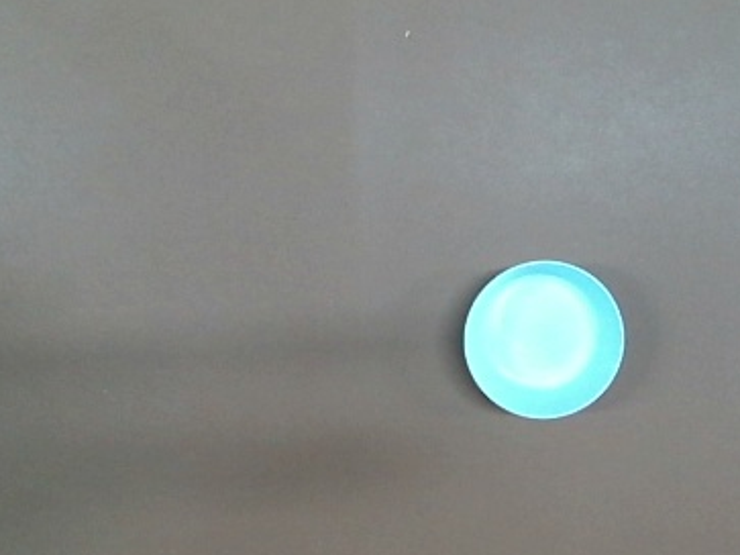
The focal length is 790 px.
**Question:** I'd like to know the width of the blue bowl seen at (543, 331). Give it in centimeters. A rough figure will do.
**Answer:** 12

